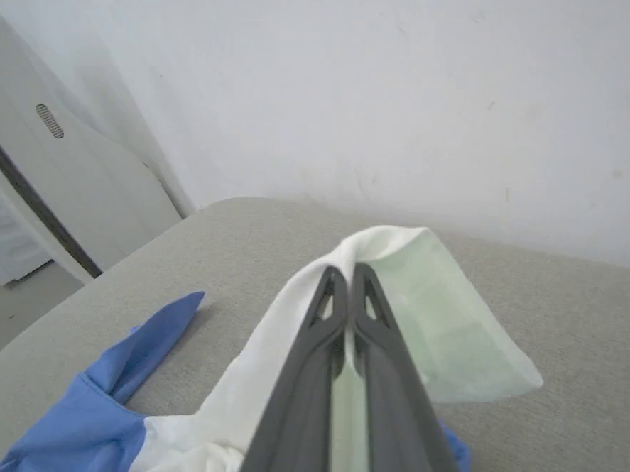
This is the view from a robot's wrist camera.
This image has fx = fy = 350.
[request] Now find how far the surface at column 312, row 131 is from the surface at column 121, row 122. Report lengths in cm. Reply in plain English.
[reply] A straight line from the surface at column 121, row 122 to the surface at column 312, row 131 would be 68.8 centimeters long.
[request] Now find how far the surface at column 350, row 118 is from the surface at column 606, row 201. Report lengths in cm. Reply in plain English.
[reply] A straight line from the surface at column 606, row 201 to the surface at column 350, row 118 would be 37.8 centimeters long.
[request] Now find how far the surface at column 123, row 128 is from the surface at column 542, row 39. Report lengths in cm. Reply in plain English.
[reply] A straight line from the surface at column 542, row 39 to the surface at column 123, row 128 would be 107.3 centimeters long.
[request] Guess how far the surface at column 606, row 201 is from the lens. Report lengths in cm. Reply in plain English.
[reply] The camera sees the surface at column 606, row 201 at a depth of 40.1 centimeters.
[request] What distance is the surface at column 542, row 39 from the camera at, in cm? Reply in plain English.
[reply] The distance between the lens and the surface at column 542, row 39 is 34.1 centimeters.
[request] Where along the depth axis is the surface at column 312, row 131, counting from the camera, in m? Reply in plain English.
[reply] The surface at column 312, row 131 sits 0.628 meters from the camera.
